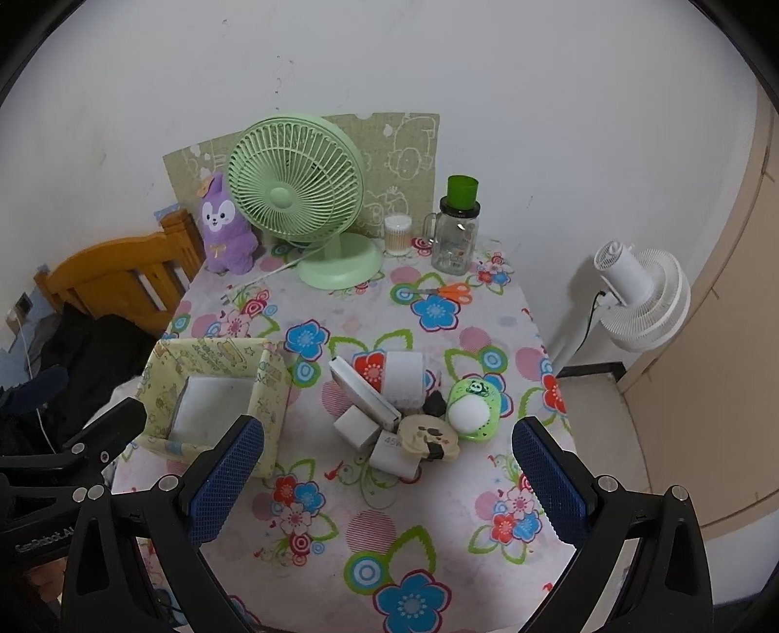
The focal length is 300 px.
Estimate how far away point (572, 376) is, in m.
1.23
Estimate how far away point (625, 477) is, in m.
0.89
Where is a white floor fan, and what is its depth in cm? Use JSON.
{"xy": [634, 313], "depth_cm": 54.3}
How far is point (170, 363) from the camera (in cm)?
36.6
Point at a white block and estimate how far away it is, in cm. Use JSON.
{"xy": [355, 427], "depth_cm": 35.5}
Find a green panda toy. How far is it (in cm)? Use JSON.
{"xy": [474, 400], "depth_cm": 36.9}
